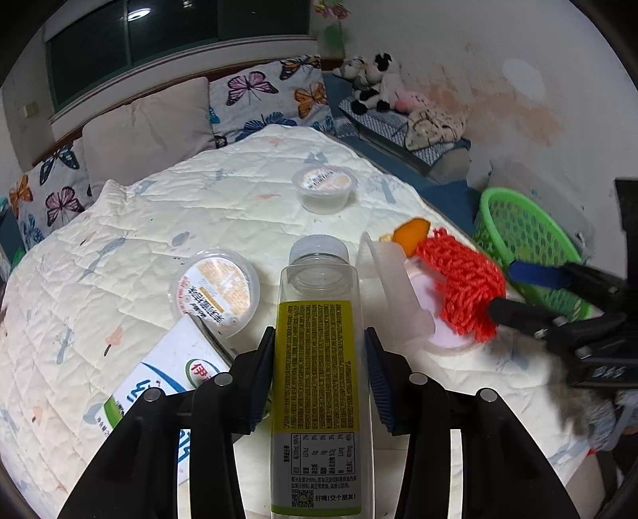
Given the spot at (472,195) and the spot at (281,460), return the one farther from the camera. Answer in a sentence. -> The more distant is the spot at (472,195).
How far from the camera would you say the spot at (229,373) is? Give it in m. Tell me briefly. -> Looks like 0.080 m.
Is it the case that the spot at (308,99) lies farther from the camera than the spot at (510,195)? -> Yes
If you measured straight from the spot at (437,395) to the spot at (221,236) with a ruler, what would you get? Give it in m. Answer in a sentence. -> It comes to 0.237 m.
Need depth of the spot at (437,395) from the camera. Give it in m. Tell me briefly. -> Estimated at 0.067 m.
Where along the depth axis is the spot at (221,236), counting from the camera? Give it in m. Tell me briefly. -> Estimated at 0.242 m.
